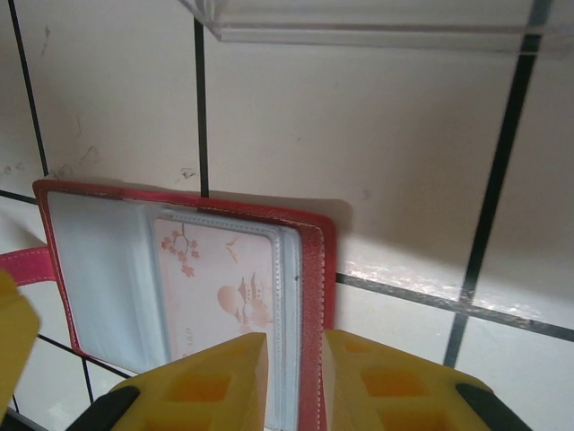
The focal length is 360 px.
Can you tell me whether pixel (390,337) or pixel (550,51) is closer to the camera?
pixel (550,51)
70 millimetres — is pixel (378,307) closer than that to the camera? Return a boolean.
false
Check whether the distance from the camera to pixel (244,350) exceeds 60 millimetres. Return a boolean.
true
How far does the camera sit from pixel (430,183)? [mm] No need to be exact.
about 106 millimetres
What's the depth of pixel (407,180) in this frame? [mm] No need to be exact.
about 109 millimetres
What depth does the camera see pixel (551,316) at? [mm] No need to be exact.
about 103 millimetres
